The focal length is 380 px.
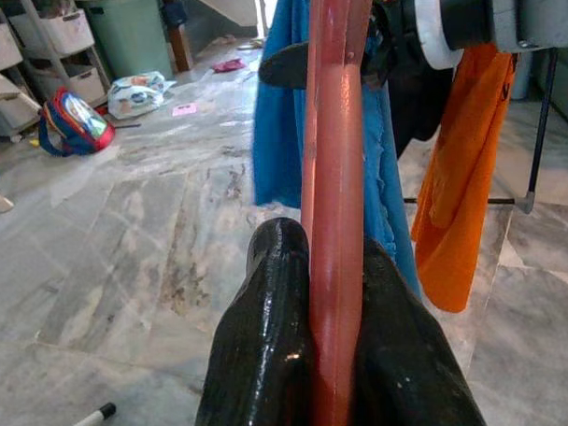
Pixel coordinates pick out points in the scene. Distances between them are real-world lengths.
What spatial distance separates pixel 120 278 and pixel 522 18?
1.160 meters

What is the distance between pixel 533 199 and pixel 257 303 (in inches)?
52.28

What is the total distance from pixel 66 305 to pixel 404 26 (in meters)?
1.160

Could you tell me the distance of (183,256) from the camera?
118.4cm

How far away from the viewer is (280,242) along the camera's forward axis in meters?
0.074

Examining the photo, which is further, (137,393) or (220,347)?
(137,393)

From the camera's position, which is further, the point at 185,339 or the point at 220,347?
the point at 185,339

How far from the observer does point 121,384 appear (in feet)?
2.892

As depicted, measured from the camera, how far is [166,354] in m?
0.926

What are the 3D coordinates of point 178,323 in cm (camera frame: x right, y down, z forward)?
(-27.4, 29.0, 99.0)

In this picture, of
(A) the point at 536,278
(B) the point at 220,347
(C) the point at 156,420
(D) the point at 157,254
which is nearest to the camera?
(B) the point at 220,347

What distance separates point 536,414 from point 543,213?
64.8 centimetres

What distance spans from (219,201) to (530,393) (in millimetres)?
1059

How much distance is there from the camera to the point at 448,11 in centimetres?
21.7

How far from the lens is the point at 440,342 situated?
0.195ft

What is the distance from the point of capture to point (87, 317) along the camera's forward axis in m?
1.040

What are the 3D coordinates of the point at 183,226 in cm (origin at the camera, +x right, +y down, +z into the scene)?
(-34.1, 4.7, 129.9)

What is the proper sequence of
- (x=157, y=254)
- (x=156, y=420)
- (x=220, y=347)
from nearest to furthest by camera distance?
(x=220, y=347)
(x=156, y=420)
(x=157, y=254)

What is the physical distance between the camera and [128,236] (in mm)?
1285

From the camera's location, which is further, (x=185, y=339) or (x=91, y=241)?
(x=91, y=241)

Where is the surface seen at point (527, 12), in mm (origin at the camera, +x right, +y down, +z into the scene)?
(129, -106, 198)

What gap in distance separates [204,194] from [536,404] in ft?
3.787

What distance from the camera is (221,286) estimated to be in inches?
42.30
